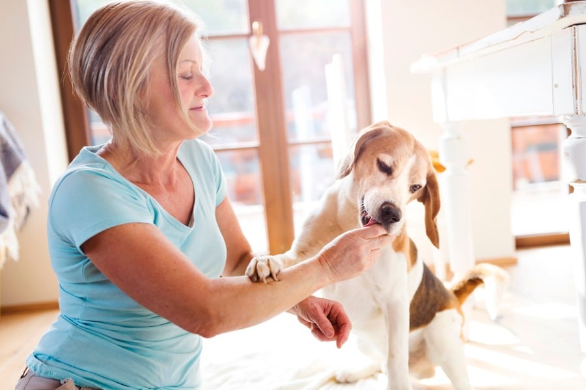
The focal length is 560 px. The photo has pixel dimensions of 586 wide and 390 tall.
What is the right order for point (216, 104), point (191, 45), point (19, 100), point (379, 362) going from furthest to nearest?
point (216, 104), point (19, 100), point (379, 362), point (191, 45)

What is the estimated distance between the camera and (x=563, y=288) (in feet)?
7.36

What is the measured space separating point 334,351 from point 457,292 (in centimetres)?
44

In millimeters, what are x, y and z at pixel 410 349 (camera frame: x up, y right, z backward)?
(-378, 288, -1362)

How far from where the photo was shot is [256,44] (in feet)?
8.77

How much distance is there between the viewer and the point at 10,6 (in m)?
2.35

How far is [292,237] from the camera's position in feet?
9.53

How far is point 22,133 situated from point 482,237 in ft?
7.12

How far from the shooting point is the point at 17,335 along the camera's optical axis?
7.27 feet

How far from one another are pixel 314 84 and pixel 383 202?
1.92 meters

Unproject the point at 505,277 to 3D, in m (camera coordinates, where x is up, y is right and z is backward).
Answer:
(-0.22, 0.58, -1.52)

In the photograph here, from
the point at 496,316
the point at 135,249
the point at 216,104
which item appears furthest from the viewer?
the point at 216,104

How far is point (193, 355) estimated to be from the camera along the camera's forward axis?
3.90ft

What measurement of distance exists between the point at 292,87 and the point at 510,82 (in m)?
1.66

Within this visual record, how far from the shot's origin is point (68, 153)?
2.73 m

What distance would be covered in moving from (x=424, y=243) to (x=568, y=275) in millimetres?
619

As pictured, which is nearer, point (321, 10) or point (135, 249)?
point (135, 249)

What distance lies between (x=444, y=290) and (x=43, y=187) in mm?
1819

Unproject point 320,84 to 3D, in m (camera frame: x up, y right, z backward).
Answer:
(0.57, 0.14, -2.88)

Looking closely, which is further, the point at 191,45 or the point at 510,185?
the point at 510,185

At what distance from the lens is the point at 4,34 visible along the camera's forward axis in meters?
2.37

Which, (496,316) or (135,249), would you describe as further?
(496,316)

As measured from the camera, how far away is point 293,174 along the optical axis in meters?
2.92
